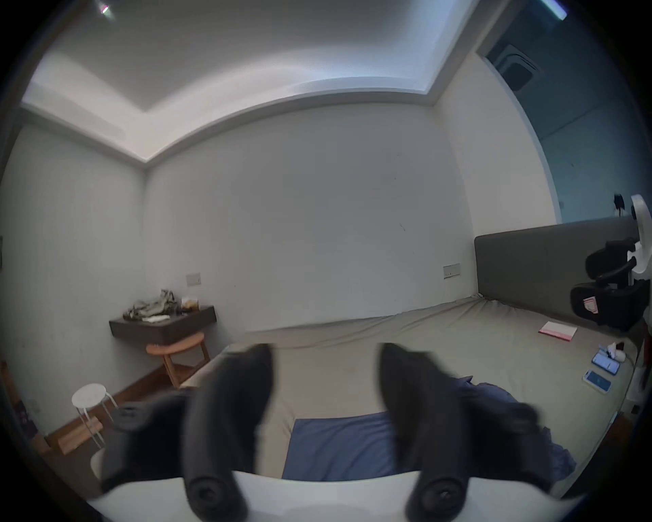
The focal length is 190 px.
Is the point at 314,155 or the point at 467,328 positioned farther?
the point at 314,155

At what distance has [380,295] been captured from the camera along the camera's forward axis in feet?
4.573

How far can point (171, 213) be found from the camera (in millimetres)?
1466

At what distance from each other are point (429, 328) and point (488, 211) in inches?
39.92

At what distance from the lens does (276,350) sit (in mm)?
1064

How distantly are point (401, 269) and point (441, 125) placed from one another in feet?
4.828

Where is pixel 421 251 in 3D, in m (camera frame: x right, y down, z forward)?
(0.734, -0.078, 1.372)

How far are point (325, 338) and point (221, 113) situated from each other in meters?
2.167

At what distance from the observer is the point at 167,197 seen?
4.803 ft

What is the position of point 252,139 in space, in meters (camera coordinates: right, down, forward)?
(-0.655, -1.082, 1.415)

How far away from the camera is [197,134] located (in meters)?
1.313

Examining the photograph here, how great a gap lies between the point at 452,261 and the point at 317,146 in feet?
4.732

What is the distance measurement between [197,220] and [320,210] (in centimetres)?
111.0

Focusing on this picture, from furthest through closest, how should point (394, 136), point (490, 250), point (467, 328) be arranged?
point (394, 136) → point (490, 250) → point (467, 328)

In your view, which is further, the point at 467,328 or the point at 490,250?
the point at 490,250

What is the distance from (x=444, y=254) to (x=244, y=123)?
6.912ft

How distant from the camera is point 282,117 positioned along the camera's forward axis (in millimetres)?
1396

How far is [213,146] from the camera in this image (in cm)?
143.2

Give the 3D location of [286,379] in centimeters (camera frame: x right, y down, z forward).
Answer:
(-18.0, 52.8, 74.9)

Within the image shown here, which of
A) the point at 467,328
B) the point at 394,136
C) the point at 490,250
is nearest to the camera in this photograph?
the point at 467,328

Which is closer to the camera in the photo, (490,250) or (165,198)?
(490,250)

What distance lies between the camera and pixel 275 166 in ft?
4.633

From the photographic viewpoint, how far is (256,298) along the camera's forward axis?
144.5cm
